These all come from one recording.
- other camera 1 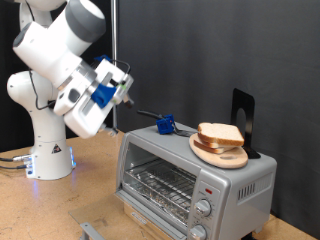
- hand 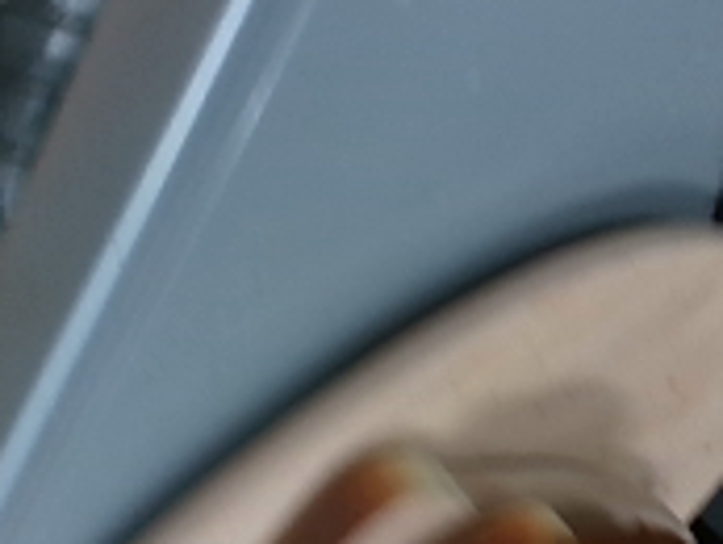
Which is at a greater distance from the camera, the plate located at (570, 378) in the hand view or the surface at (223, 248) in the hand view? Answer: The plate located at (570, 378) in the hand view.
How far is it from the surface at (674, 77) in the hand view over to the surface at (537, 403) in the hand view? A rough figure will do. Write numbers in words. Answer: Sixty-four millimetres.
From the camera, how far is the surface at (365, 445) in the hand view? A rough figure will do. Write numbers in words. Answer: Two hundred twenty-two millimetres.
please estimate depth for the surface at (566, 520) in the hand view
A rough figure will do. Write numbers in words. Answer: Two hundred thirty millimetres.
